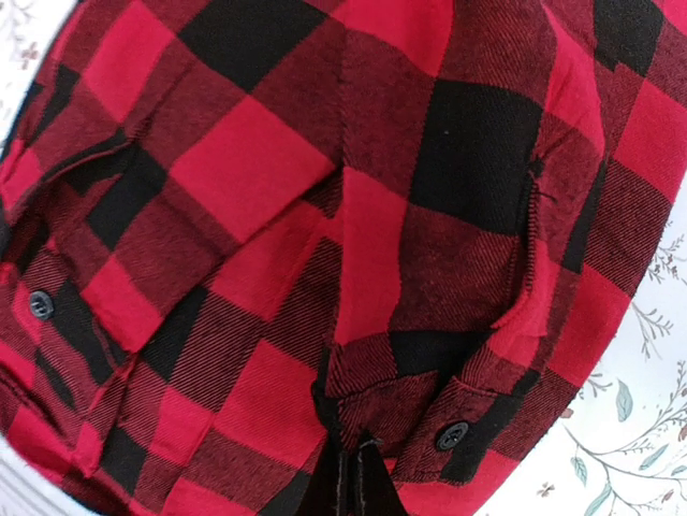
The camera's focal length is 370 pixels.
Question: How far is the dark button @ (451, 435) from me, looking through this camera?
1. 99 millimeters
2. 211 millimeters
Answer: 1. 99 millimeters

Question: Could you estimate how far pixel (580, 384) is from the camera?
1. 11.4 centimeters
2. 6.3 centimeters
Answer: 1. 11.4 centimeters

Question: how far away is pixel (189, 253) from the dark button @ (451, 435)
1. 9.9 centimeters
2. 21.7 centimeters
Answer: 1. 9.9 centimeters

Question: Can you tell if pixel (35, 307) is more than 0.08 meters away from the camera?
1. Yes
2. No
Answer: 1. Yes

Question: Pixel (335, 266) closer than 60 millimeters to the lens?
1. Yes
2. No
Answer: 2. No

